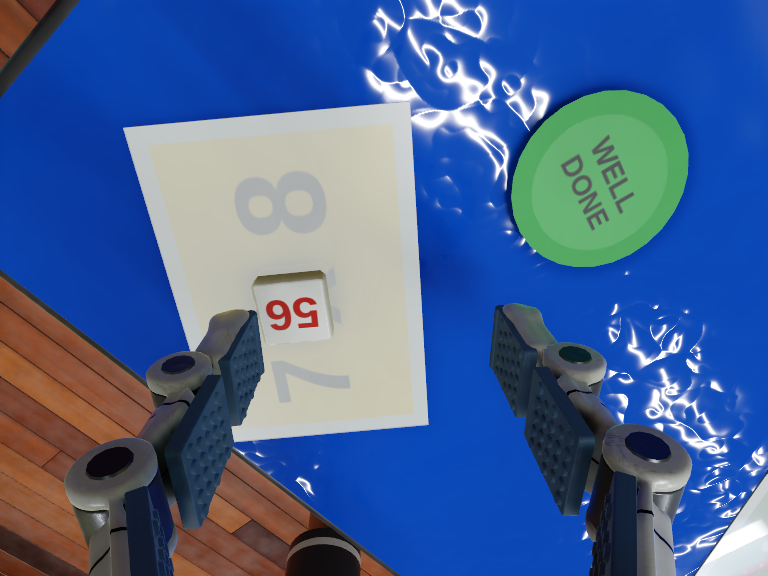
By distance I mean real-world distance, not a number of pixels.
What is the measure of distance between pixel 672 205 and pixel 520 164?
0.212 ft

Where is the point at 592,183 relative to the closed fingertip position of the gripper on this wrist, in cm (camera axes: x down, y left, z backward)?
(-6.1, -8.2, -4.2)

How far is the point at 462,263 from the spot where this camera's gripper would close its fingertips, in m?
0.077

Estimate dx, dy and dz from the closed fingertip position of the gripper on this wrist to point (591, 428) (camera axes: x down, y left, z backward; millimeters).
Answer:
(9, -46, 38)

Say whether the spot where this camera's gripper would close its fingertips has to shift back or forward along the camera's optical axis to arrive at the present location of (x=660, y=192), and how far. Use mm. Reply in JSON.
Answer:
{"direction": "forward", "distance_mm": 44}

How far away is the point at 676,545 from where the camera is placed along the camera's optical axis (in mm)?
279

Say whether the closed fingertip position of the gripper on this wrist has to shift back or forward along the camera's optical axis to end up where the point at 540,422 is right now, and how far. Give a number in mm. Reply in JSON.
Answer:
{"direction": "back", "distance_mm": 28}

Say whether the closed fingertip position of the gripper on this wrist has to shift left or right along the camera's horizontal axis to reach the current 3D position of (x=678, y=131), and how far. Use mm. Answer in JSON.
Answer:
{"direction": "right", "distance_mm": 111}

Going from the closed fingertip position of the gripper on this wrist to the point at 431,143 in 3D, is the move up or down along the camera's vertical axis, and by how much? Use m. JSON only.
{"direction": "up", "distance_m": 0.076}

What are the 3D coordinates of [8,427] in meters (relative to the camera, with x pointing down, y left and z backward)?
(0.342, 0.922, -1.151)

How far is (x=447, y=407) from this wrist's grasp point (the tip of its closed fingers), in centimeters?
10.5

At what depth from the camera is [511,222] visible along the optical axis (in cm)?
19.2

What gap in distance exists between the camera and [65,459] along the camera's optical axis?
1.198m

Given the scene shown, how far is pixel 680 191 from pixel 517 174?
6.5cm

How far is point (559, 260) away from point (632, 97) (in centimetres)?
6.4

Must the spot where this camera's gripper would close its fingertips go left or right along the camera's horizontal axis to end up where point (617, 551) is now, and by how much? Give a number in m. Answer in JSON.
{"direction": "right", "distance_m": 0.037}

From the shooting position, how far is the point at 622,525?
0.075 meters

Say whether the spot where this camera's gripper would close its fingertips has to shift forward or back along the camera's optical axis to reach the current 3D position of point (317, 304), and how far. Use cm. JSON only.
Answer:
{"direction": "forward", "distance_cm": 5.4}

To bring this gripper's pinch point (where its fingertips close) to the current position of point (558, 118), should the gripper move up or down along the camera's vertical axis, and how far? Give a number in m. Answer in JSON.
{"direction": "up", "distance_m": 0.083}

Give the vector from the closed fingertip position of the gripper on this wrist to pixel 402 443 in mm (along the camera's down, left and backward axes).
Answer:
(58, -11, -101)
